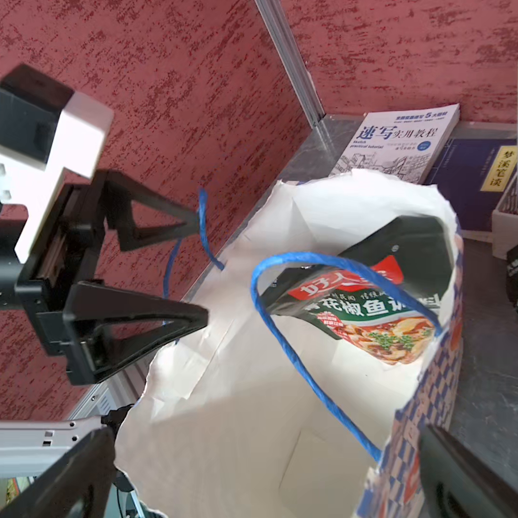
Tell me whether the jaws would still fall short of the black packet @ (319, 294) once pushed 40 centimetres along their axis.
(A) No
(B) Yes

A

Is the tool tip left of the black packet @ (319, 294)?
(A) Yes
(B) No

A

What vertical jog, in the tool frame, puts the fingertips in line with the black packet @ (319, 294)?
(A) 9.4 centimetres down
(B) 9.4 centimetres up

A

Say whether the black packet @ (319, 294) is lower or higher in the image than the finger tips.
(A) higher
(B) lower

A

